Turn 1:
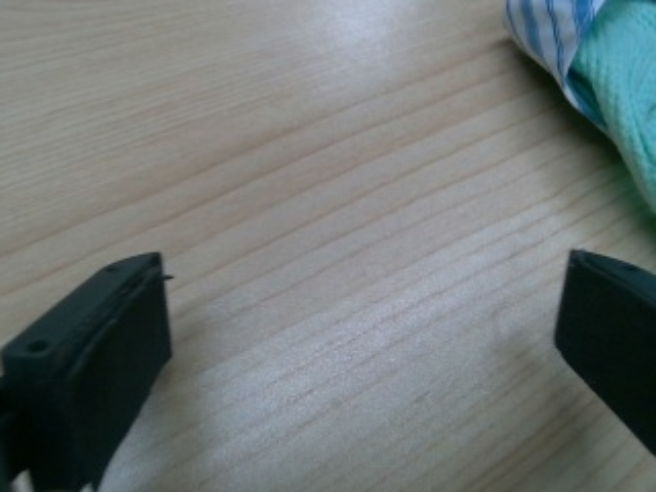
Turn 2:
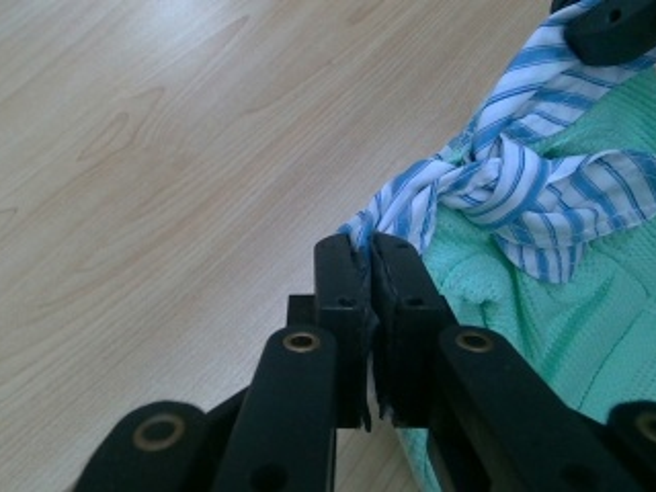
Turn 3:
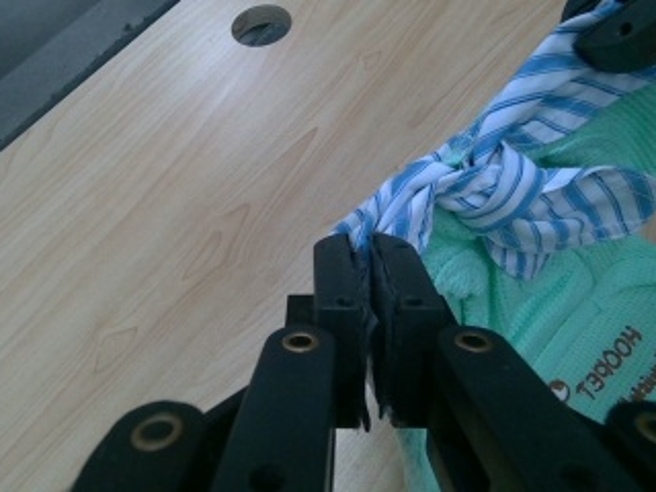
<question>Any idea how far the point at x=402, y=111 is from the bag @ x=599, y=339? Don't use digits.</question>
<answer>one hundred eighty millimetres</answer>
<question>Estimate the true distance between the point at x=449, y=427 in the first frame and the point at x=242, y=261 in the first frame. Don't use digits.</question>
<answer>sixty-three millimetres</answer>
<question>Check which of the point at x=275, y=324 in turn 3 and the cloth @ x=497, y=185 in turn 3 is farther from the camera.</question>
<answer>the point at x=275, y=324 in turn 3</answer>
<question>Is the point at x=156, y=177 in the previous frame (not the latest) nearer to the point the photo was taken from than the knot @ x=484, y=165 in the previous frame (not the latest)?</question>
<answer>no</answer>
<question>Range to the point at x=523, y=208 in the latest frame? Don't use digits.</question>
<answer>one hundred eight millimetres</answer>
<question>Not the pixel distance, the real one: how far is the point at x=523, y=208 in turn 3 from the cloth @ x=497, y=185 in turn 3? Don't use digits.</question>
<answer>eleven millimetres</answer>
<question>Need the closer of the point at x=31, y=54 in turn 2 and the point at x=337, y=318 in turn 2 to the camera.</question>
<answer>the point at x=337, y=318 in turn 2</answer>
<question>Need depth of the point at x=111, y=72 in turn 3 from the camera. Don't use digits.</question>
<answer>three hundred forty-one millimetres</answer>
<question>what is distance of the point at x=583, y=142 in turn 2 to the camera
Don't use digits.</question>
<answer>one hundred thirty-three millimetres</answer>
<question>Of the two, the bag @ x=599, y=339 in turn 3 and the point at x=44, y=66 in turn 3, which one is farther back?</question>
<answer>the point at x=44, y=66 in turn 3</answer>
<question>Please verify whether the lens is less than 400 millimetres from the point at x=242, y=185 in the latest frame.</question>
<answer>yes</answer>
